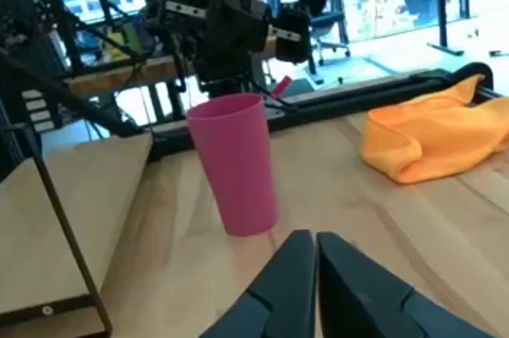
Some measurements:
I need to move sideways to line up with the cup at pixel 229,127, and the move is 2 inches to the left.
The axial distance from the jaws to the cup at pixel 229,127 is 13 inches.
